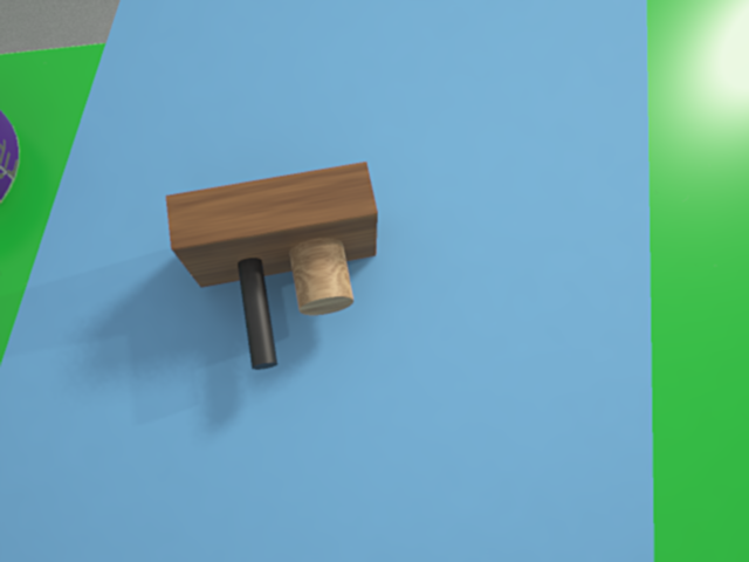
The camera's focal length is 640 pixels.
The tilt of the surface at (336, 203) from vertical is 90°.
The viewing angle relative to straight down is 19°.
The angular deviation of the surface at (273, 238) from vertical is 1°.
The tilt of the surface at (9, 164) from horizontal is 90°.
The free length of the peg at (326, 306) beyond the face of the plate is 2.7 cm.
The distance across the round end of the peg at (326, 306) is 2.4 cm.
